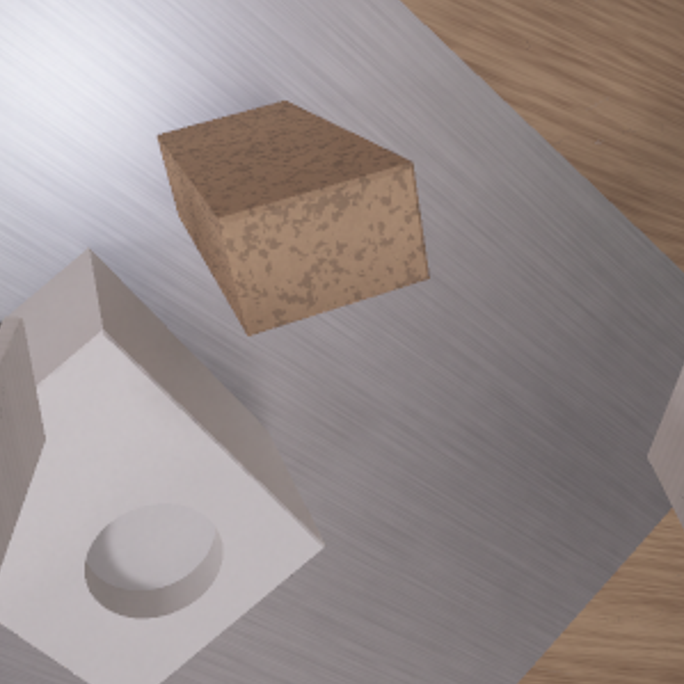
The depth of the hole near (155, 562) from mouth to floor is 8 millimetres.
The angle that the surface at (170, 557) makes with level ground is 0 deg.
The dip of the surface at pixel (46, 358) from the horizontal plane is 90 deg.
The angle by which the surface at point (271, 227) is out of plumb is 90 deg.
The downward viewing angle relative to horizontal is 58 deg.
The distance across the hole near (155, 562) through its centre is 27 millimetres.
